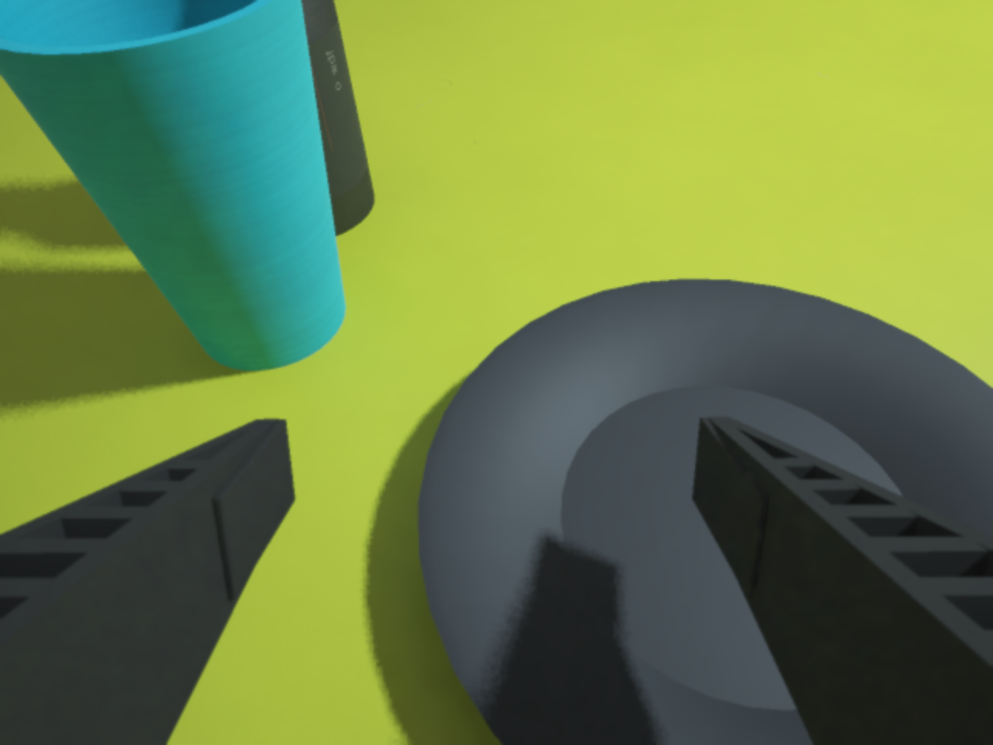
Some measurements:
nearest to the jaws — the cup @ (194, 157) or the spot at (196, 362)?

the cup @ (194, 157)

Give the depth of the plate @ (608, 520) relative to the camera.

15.1 cm

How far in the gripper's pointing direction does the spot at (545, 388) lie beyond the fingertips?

4.4 cm

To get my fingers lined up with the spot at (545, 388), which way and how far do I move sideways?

1.3 cm right

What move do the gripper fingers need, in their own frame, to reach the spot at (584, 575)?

2.0 cm right / 3.1 cm down / 0.6 cm forward

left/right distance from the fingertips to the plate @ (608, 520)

2.7 cm right

